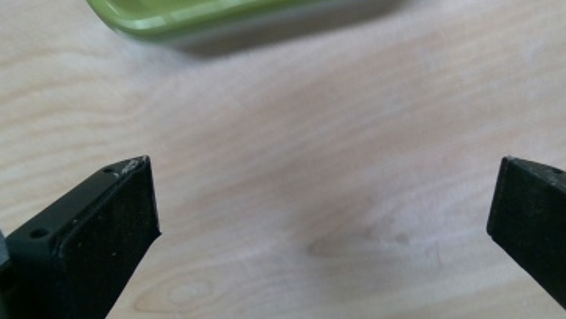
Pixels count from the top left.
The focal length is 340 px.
Give me the range from the camera to the surface at column 90, row 59. (Unit: cm) Round it.
around 15 cm

Give me the range from the camera to the surface at column 421, row 217. (Unit: cm) Round it.
around 16 cm

Give me the range from the camera to the surface at column 465, row 120. (Unit: cm) Round it.
around 15 cm

